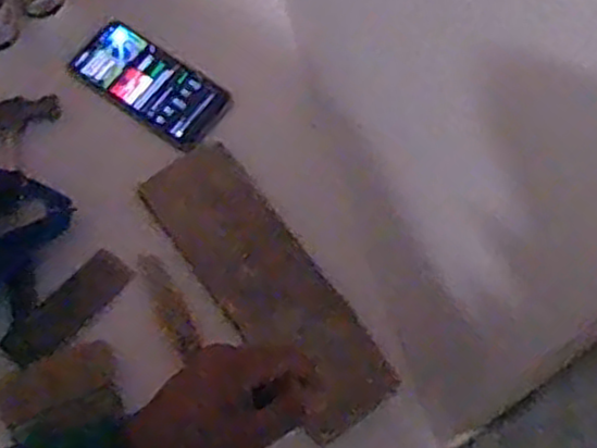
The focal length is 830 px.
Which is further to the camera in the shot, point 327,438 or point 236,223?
point 236,223

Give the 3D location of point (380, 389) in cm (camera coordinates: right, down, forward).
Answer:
(7.1, 14.5, 73.2)

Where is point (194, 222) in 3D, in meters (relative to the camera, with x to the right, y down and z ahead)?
(-0.101, -0.002, 0.791)

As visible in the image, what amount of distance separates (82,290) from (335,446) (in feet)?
0.884

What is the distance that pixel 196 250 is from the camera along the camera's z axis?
78.4 cm

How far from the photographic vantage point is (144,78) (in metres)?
0.846

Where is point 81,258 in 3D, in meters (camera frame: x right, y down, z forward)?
(-0.203, 0.032, 0.761)

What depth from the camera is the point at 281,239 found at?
31.19 inches

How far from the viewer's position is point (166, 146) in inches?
32.32

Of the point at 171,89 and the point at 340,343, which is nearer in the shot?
the point at 340,343

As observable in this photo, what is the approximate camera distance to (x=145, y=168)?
0.805m

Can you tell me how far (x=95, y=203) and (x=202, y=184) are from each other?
0.106 meters

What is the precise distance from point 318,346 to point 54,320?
24.2 centimetres

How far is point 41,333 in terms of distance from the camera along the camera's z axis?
742 mm

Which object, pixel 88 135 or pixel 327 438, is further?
pixel 88 135

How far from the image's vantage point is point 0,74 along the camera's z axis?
86.6 centimetres

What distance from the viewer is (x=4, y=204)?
29.29 inches

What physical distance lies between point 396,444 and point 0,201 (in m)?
0.415

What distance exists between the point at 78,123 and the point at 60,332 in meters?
0.212

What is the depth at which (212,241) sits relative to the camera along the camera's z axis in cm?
78.8

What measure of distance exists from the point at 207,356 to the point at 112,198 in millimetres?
259
